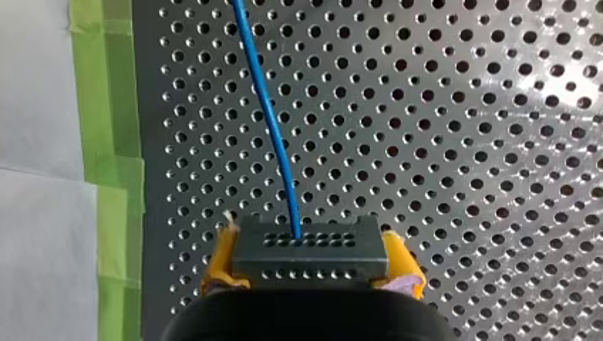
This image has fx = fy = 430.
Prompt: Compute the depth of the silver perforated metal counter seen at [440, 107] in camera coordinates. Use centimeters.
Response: 29.9

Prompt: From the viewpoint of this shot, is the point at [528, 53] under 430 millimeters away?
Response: Yes.

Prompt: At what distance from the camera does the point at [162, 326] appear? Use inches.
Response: 14.8

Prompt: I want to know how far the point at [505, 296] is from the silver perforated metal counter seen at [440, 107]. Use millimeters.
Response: 151

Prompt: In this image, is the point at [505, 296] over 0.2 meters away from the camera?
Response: Yes.

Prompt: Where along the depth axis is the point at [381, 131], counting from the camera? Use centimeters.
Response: 30.7

